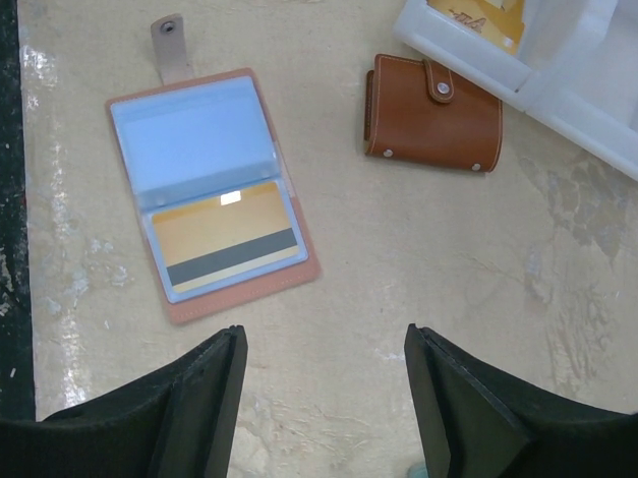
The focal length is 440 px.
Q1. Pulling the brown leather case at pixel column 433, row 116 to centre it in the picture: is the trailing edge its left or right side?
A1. Right

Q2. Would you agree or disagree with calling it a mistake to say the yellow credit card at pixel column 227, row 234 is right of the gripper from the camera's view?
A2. Agree

